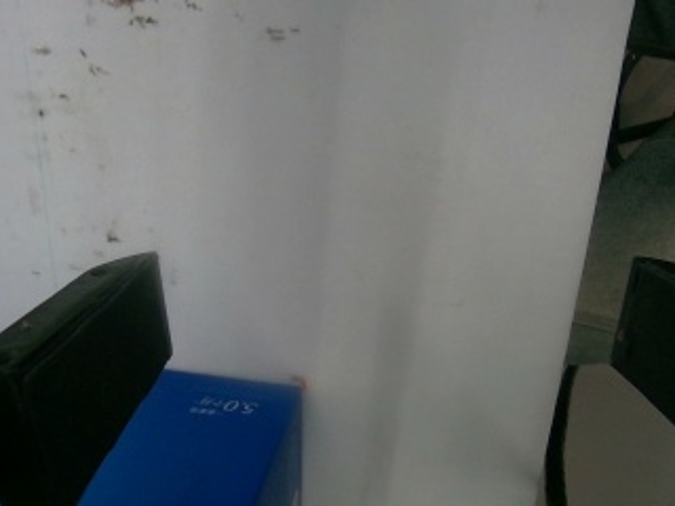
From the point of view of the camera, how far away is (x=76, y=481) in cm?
6.7

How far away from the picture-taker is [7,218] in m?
0.268

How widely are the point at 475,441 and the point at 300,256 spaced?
14.7 cm

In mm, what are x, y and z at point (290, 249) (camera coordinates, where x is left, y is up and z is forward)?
(26, 2, 248)

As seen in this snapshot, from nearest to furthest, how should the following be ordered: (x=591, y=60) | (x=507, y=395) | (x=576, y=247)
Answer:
1. (x=591, y=60)
2. (x=576, y=247)
3. (x=507, y=395)

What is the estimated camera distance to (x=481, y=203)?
0.228 m

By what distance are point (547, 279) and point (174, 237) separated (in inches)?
7.93

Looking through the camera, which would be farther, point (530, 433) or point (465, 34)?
point (530, 433)

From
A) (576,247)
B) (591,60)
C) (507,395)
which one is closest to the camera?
(591,60)

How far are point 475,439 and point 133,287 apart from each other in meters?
0.237

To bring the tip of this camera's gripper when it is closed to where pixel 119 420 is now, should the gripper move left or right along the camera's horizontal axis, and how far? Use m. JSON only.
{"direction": "left", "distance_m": 0.048}

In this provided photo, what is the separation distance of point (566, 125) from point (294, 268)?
15.3cm

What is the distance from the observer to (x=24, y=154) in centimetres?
25.6

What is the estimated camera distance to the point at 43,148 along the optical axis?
0.833ft

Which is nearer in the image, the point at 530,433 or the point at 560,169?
the point at 560,169

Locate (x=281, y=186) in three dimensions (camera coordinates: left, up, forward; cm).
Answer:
(2.9, 3.5, 24.0)

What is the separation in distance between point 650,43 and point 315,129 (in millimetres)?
299

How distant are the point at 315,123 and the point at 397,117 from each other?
0.041 metres

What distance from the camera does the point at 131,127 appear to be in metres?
0.244

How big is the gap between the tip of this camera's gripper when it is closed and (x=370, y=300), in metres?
0.137

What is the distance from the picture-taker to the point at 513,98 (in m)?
0.214

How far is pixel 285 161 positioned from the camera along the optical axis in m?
0.237

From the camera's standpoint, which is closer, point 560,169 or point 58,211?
point 560,169

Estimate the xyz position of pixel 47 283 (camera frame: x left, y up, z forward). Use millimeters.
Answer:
(174, -18, 275)

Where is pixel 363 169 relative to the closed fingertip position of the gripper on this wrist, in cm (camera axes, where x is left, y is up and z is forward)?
(-0.2, 5.0, 11.9)

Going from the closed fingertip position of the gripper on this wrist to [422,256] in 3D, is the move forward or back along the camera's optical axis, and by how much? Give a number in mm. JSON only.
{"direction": "forward", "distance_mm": 126}

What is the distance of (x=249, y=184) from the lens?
9.54 inches
